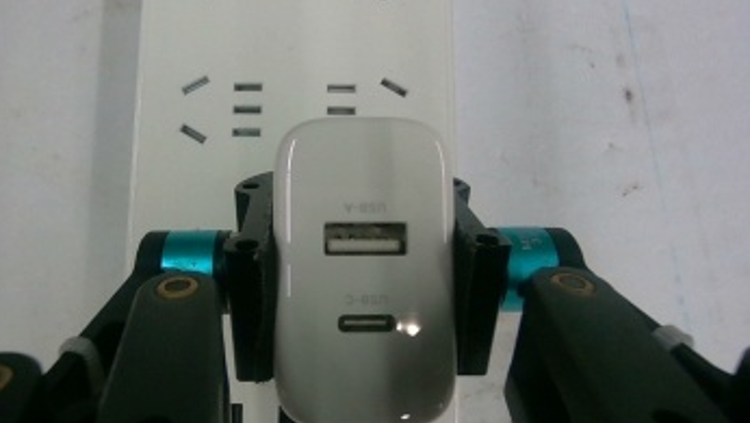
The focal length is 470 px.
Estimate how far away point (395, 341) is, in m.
0.085
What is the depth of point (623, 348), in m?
0.061
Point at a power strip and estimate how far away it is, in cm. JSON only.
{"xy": [274, 53], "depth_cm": 12.9}
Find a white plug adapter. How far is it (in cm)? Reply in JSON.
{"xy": [365, 352], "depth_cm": 8.5}
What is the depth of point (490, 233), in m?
0.085
